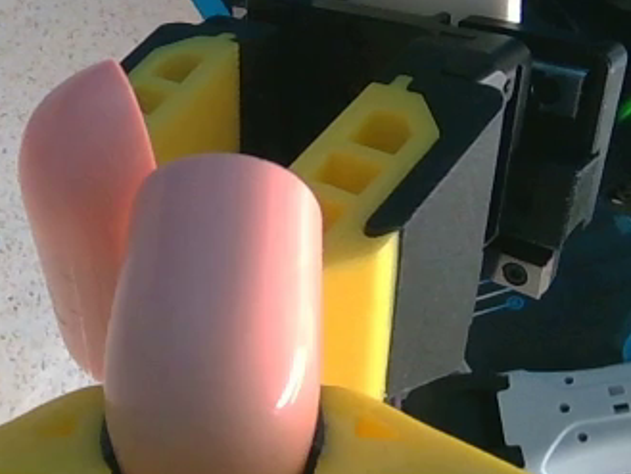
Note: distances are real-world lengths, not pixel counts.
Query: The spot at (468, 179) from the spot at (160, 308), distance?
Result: Roughly 8.0 cm
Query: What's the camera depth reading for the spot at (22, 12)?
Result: Roughly 44.4 cm
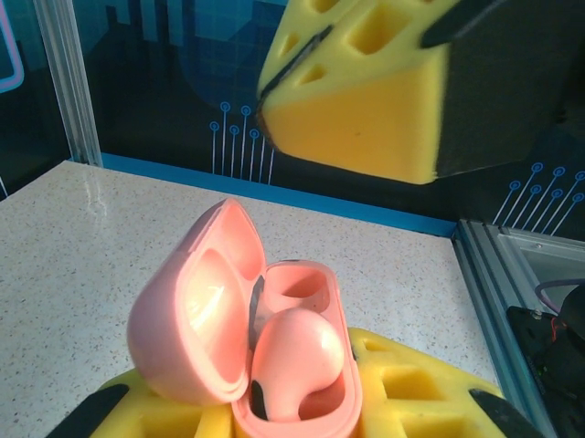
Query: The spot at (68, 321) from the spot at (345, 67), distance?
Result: Roughly 43.1 cm
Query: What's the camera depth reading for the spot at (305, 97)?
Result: Roughly 7.0 cm
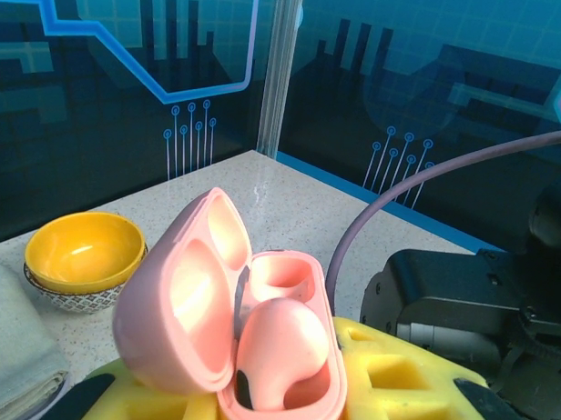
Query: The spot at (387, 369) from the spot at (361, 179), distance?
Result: Roughly 72.1 cm
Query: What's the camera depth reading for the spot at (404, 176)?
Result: Roughly 70.3 cm
